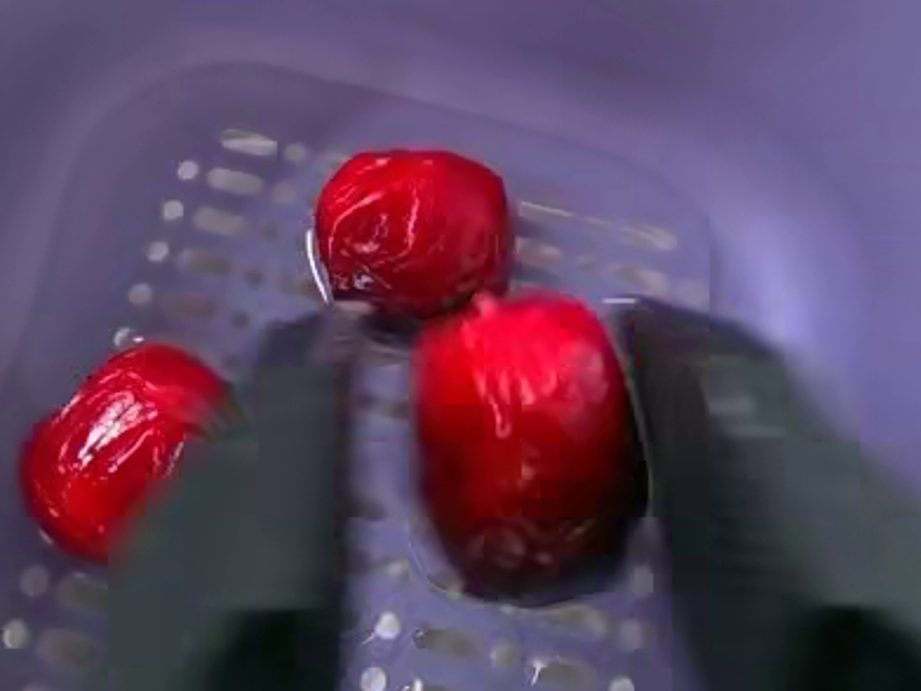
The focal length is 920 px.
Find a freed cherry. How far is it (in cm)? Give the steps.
Location: (109, 447)
Opposite edges: (43, 530), (182, 350)
Size in the image = √((182 - 43)² + (530 - 350)²) = 227 px
True size ≈ 3.1 cm
Distance = focal length × true size / size in the image = 920 × 3.1 / 227 = 12.6 cm
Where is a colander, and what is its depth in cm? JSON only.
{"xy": [24, 130], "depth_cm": 15.1}
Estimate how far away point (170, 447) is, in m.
0.127
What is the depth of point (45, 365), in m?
0.149
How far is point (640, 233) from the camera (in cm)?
15.1
